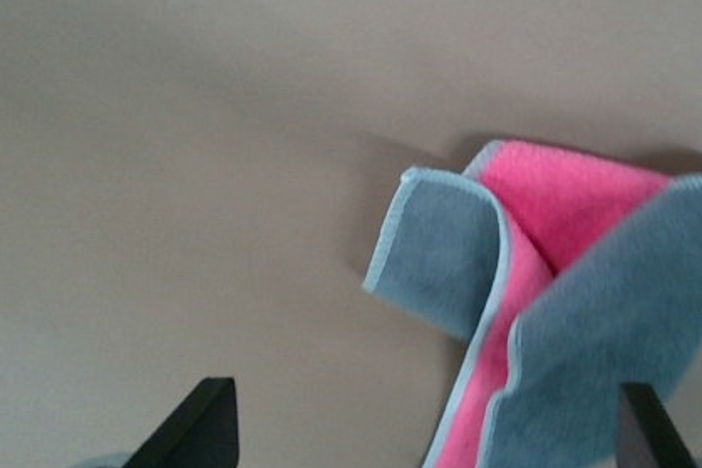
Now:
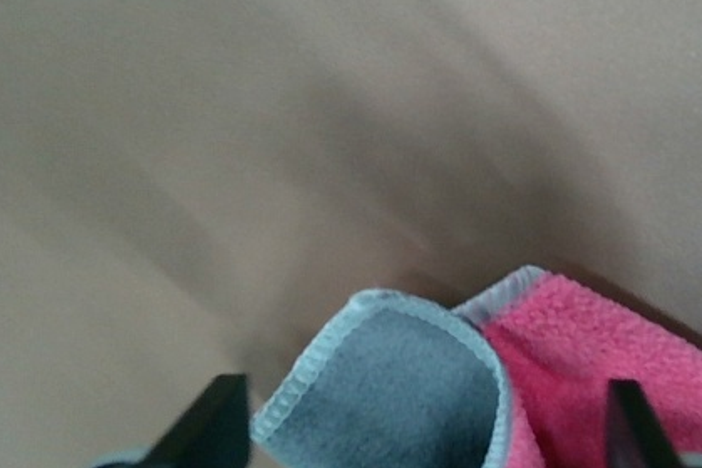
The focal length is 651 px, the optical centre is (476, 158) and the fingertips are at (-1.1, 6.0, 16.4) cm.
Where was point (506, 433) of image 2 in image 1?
[507, 232]
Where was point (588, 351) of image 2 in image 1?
[540, 176]
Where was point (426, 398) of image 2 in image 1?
[460, 235]
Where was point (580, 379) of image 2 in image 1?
[540, 193]
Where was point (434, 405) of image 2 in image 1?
[466, 238]
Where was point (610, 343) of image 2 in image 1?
[551, 168]
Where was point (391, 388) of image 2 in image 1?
[438, 234]
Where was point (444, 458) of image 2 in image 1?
[480, 269]
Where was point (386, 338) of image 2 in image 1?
[427, 201]
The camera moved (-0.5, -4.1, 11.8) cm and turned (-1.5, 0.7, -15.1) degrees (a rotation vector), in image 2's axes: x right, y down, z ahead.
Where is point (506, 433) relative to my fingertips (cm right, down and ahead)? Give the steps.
In image 1: (507, 232)
Lens distortion: small
Without the rotation = (507, 232) rotated by (1.5, -0.7, 15.1) degrees = (481, 219)
Disparity in y = 219 − 433 = -214 px
Pixels from centre = 219 − 158 = 61 px
Depth = (focal length × move down − pixels from centre × move ahead) / disparity = (651 × (-4.1) − 61 × 11.8) / (-214) = (-2669.1 − 719.8) / (-214) = -3388.9 / (-214) = 15.8 cm
Right of the camera = (x − centre x) × depth / focal length = (506 − 476) × 15.8 / 651 = 0.7 cm
Down from the camera = (y − centre y) × depth / focal length = (433 − 158) × 15.8 / 651 = 6.7 cm
From the fingertips = (right, down, depth) − fingertips = (0.7, 6.7, 15.8) − (-1.1, 6.0, 16.4) = (1.8, 0.7, -0.6) cm
Between the fingers? yes
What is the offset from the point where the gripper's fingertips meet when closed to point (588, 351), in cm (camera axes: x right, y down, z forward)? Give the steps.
In image 1: (540, 176)
Lens distortion: small
Without the rotation = (540, 176) rotated by (1.5, -0.7, 15.1) degrees = (527, 174)
Disparity in y = 174 − 351 = -177 px
Pixels from centre = 174 − 158 = 16 px
Depth = (focal length × move down − pixels from centre × move ahead) / disparity = (651 × (-4.1) − 16 × 11.8) / (-177) = (-2669.1 − 188.8) / (-177) = -2857.9 / (-177) = 16.1 cm
Right of the camera = (x − centre x) × depth / focal length = (588 − 476) × 16.1 / 651 = 2.8 cm
Down from the camera = (y − centre y) × depth / focal length = (351 − 158) × 16.1 / 651 = 4.8 cm
From the fingertips = (right, down, depth) − fingertips = (2.8, 4.8, 16.1) − (-1.1, 6.0, 16.4) = (3.9, -1.2, -0.3) cm
Between the fingers? maybe
